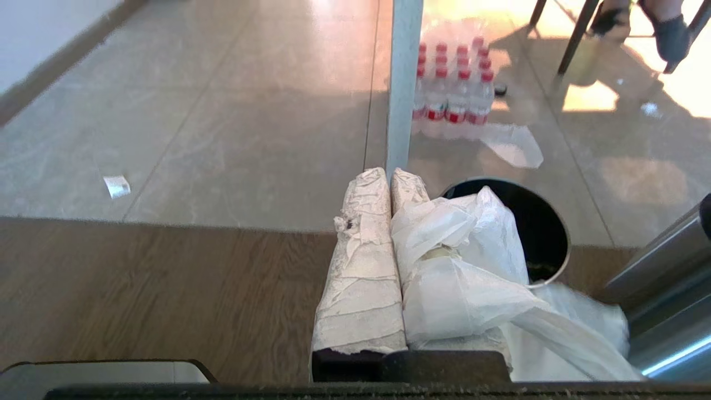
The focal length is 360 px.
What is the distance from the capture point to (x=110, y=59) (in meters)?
1.526

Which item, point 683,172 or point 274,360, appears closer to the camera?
point 274,360

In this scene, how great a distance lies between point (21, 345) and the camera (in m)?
0.742

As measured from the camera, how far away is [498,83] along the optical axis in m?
1.366

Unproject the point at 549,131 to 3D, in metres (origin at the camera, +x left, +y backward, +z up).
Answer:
(-0.631, -1.167, 0.231)

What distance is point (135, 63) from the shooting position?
4.921 feet

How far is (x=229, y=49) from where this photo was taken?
5.104 ft

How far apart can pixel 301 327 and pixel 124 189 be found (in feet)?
2.232

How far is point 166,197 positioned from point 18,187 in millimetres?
454

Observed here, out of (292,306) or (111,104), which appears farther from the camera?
(111,104)

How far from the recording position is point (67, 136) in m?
1.185

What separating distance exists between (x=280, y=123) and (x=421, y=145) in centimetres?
47.5

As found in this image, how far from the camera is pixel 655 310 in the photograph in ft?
2.207

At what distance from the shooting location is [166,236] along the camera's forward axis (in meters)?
0.913

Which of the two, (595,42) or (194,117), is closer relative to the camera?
(194,117)

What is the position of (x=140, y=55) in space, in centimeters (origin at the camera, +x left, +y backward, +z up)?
(93.5, -154.3, 63.6)

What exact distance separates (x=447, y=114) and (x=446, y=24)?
1.171 ft
